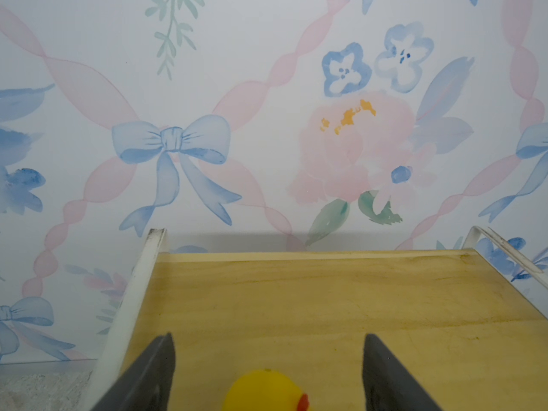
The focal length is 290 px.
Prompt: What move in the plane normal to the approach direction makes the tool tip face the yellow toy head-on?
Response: 0.0 centimetres left, 3.0 centimetres down.

